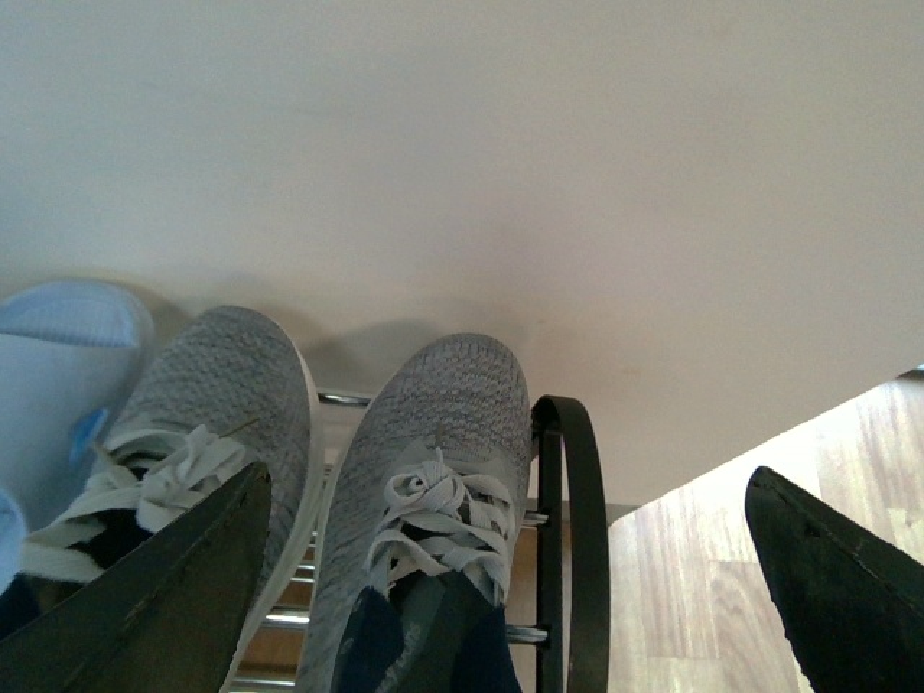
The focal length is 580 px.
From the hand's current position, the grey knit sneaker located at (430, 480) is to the left.
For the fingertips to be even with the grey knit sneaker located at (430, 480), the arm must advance 4 inches.
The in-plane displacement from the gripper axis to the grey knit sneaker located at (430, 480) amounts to 1 inch to the left and 3 inches down.
